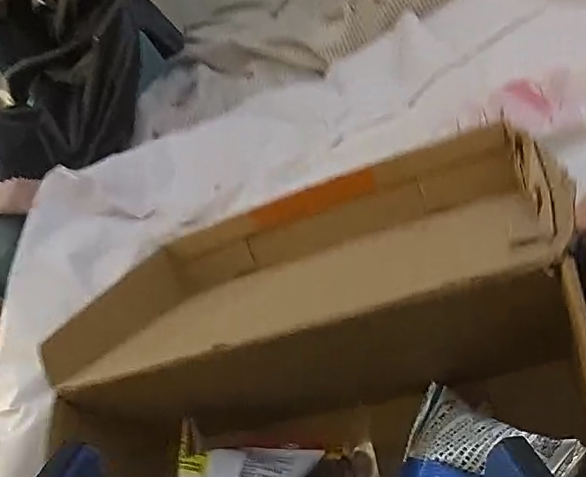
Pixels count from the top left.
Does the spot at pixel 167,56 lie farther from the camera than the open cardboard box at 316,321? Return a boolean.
True

